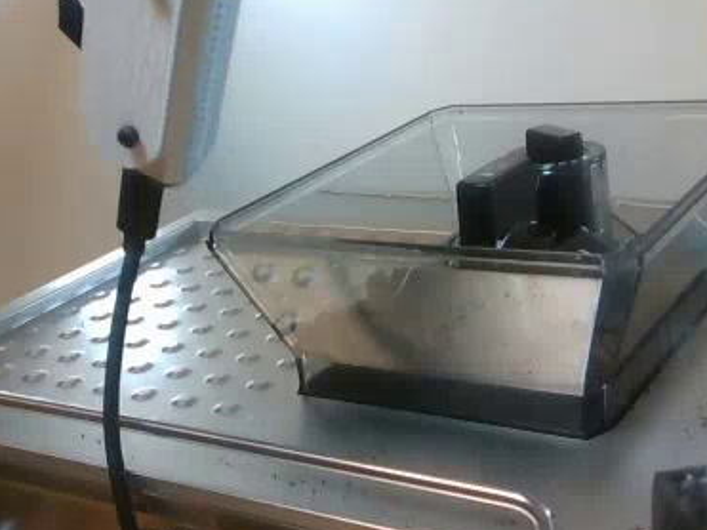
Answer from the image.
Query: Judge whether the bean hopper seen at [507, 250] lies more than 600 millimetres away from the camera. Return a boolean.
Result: false
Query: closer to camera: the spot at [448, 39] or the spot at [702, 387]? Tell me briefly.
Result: The spot at [702, 387] sits closer.
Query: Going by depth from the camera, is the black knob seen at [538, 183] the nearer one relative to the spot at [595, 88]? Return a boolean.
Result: true
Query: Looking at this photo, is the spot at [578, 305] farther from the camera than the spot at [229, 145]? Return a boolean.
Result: false
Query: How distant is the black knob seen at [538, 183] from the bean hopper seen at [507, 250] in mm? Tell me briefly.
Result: 82 millimetres
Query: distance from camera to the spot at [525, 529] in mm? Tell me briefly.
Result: Looks like 281 millimetres.
